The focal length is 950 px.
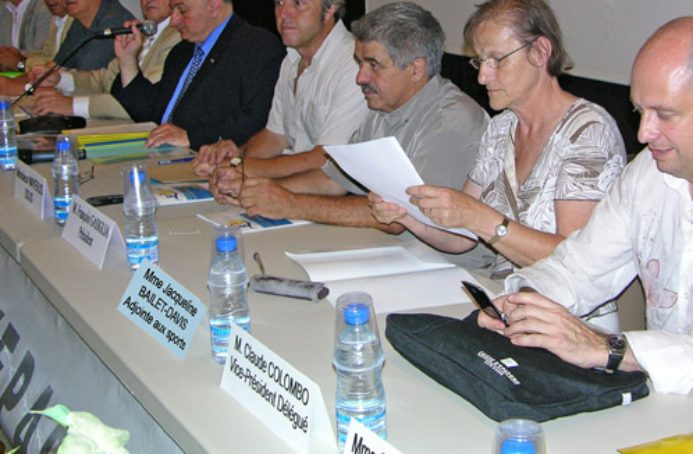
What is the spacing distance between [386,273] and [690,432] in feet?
2.59

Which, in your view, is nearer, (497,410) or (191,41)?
(497,410)

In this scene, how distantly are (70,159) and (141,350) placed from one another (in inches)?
42.1

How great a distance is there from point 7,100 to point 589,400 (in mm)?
2359

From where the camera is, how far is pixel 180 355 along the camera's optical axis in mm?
1563

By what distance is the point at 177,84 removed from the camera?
3.80 meters

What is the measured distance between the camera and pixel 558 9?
12.4ft

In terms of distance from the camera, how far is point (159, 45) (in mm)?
4080

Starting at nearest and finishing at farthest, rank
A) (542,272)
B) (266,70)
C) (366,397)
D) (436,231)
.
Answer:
(366,397)
(542,272)
(436,231)
(266,70)

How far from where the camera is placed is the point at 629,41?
3431 millimetres

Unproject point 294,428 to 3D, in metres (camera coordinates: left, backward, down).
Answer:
(0.07, -1.24, 0.26)

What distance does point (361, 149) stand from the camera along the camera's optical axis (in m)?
1.94

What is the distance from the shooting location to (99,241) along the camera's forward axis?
2043mm

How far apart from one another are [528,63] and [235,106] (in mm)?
1778

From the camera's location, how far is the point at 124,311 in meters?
1.74

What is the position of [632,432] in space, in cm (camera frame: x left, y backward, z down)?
(-38, -126, 27)

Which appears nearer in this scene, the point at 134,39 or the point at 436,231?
the point at 436,231

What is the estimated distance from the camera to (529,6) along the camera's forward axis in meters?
2.06

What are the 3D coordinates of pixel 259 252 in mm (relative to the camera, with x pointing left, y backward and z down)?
(191, -2101, 56)

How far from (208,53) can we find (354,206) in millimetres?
1555

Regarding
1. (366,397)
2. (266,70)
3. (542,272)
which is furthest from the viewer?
(266,70)

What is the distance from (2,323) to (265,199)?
2.60ft

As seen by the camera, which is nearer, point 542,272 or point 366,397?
point 366,397
